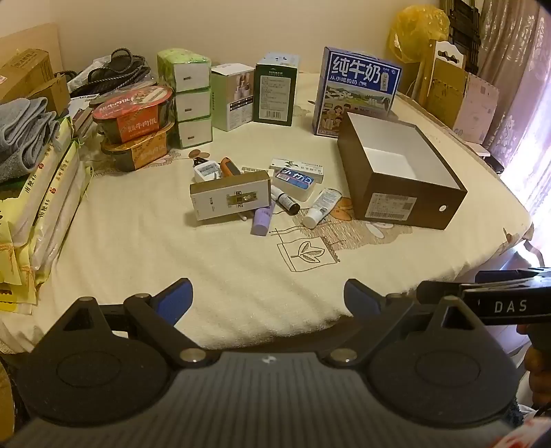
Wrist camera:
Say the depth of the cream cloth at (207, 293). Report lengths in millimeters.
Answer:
378 millimeters
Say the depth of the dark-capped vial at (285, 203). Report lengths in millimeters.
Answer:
511 millimeters
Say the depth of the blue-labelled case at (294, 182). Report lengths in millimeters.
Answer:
541 millimeters
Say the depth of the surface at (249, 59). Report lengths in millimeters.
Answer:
1235 millimeters
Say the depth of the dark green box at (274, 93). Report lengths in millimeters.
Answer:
737 millimeters
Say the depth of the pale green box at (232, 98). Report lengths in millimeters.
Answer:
692 millimeters
